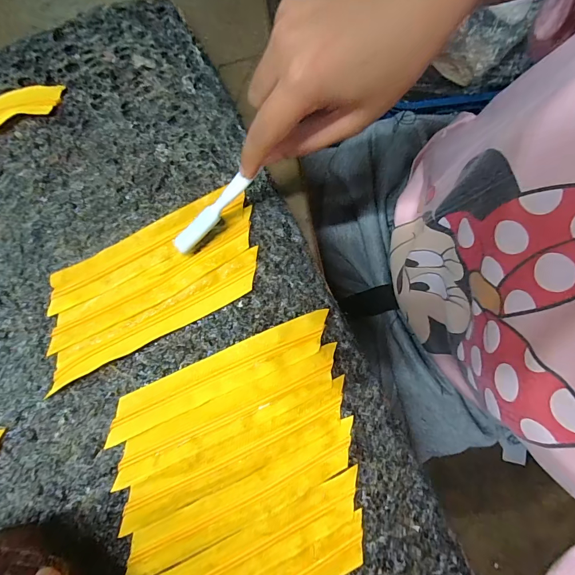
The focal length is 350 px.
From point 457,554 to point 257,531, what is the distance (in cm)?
14.1

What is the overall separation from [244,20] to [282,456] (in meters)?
0.38

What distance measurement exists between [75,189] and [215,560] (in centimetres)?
29.5

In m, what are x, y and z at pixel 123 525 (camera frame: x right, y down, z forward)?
(-0.112, 0.163, 0.239)

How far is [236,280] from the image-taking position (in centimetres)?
26.7

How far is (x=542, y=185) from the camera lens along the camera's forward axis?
190mm

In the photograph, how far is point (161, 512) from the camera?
0.24 m

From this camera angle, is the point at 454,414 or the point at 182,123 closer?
the point at 182,123

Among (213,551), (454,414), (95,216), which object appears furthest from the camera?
(454,414)

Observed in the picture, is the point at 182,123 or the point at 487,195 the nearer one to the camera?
the point at 487,195

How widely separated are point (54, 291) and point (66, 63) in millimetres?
199

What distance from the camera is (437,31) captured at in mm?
168

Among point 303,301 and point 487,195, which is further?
point 303,301

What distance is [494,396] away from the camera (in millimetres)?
235

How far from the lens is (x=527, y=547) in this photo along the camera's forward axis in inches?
36.39

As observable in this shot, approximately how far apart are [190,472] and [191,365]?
0.241 feet

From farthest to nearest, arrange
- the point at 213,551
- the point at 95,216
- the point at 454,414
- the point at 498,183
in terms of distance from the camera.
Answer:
the point at 454,414, the point at 95,216, the point at 213,551, the point at 498,183

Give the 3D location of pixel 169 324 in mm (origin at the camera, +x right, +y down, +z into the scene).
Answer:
(-88, 28, 259)

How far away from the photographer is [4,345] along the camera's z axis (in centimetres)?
26.0

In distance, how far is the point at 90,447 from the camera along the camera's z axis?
0.817ft

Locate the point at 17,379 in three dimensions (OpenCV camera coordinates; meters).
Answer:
(-0.200, 0.068, 0.256)

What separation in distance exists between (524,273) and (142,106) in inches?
12.40

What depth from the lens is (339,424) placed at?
252mm
